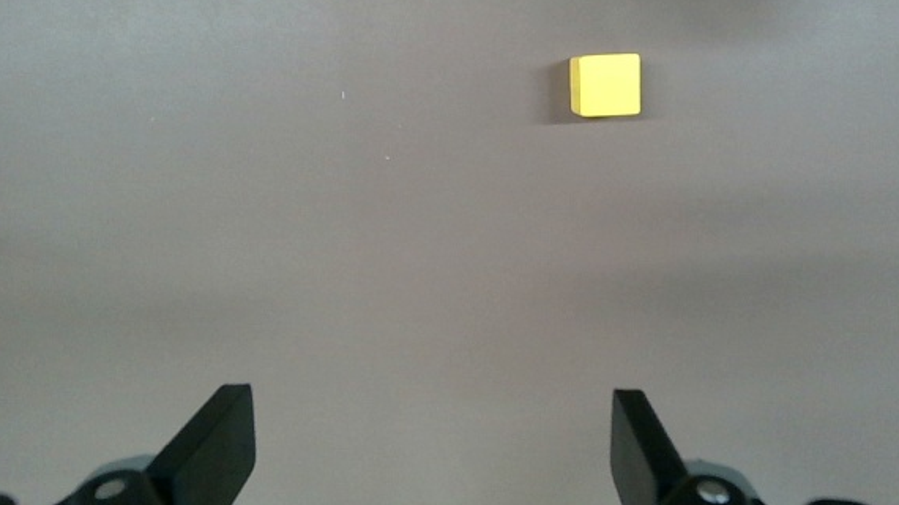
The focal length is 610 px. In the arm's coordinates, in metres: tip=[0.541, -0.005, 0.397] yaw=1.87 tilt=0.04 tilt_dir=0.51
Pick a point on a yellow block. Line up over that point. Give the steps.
Yellow block: at (606, 81)
Where the gripper would land: (459, 181)
Gap right in the picture ≈ 0.122 m
Gap up in the picture ≈ 0.089 m
Picture right, in the arm's axes = (cos(yaw), sin(yaw)) = (cos(1.87), sin(1.87)) = (-0.295, 0.956)
Picture up, in the arm's axes = (-sin(yaw), cos(yaw)) = (-0.956, -0.295)
Move = gap right × picture right + gap up × picture up = 0.122 × (-0.295, 0.956) + 0.089 × (-0.956, -0.295) = (-0.121, 0.090) m
Target = tip + move = (0.541, -0.005) + (-0.121, 0.090) = (0.420, 0.085) m
Distance to move = √((-0.121)² + 0.090²) = 0.151 m
Lined up already (within 0.02 m)? 0.151 ≥ 0.02, so no
